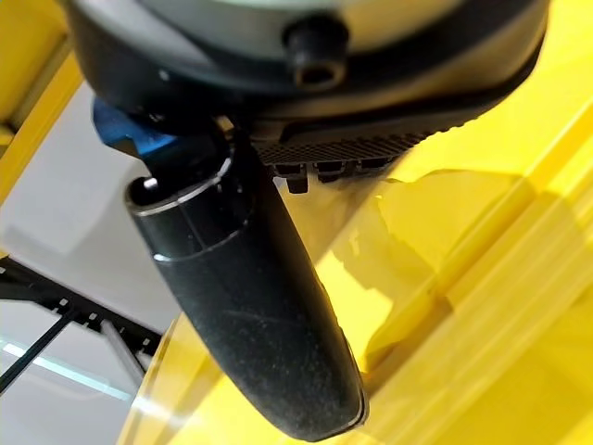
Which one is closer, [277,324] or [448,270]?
[277,324]

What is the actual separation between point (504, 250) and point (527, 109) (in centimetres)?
6.0

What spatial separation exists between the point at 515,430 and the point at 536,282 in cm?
4.5

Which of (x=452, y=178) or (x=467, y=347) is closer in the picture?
(x=467, y=347)

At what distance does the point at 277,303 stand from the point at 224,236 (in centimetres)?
1.7

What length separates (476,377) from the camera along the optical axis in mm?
86

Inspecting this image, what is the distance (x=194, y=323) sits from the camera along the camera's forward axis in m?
0.060

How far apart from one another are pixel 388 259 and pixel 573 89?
0.086 metres

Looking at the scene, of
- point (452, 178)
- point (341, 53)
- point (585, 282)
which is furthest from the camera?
point (452, 178)

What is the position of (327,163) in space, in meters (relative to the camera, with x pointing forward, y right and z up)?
(0.099, 0.011, 0.024)

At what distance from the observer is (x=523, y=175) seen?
9.2 cm

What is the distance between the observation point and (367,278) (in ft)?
0.412

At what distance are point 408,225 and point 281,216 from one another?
0.082 meters

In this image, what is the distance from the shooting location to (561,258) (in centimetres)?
8.2

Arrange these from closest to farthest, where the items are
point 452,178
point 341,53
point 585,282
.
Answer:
point 341,53 < point 585,282 < point 452,178

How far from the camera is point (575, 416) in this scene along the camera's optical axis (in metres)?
0.081

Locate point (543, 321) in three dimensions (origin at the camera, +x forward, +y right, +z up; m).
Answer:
(0.082, 0.073, -0.026)

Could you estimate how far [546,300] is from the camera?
3.24 inches

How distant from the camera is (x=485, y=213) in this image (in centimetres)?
9.5

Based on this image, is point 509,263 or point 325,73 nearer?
point 325,73

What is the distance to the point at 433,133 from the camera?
66 millimetres

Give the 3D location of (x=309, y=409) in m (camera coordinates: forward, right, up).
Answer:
(0.069, 0.003, -0.044)
